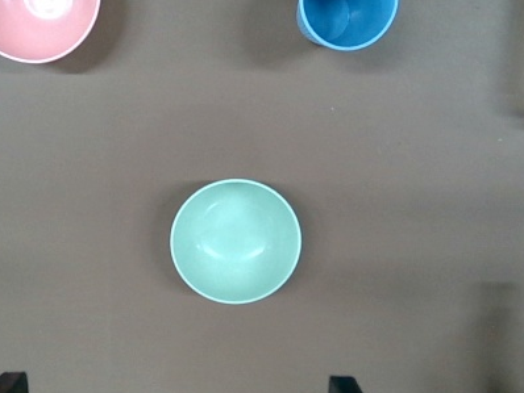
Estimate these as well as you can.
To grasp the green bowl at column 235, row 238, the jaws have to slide right.
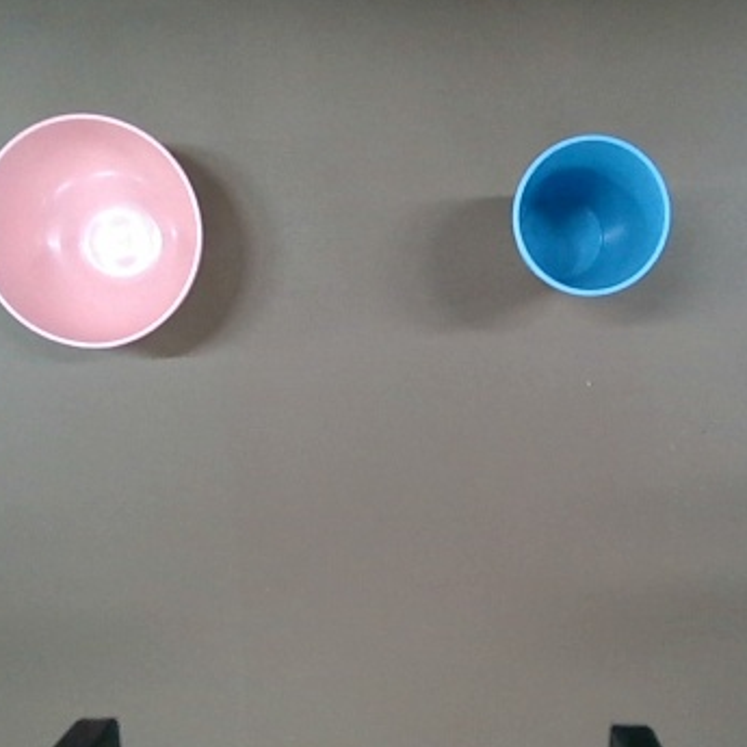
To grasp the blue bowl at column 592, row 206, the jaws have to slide right.
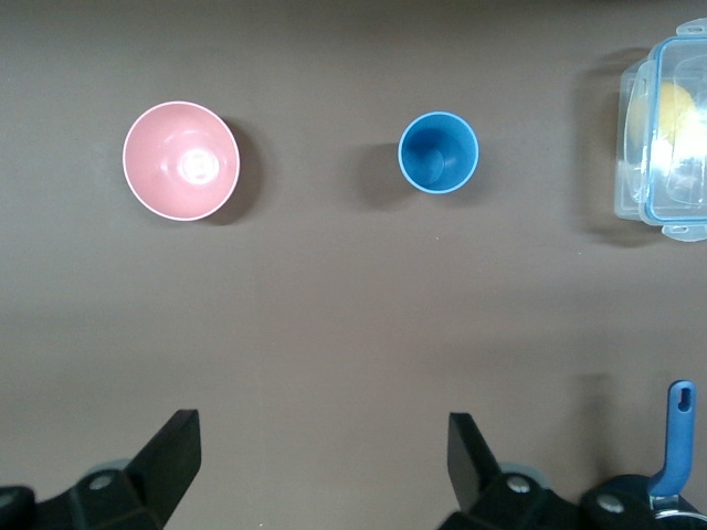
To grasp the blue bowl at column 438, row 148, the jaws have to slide right.
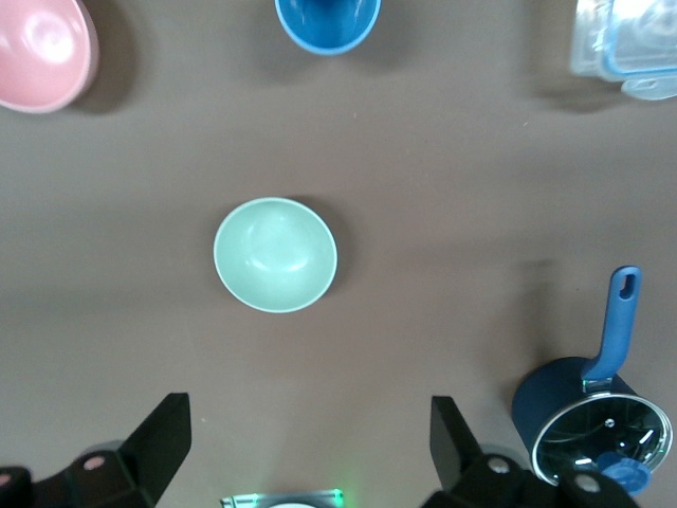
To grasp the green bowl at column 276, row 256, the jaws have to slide left.
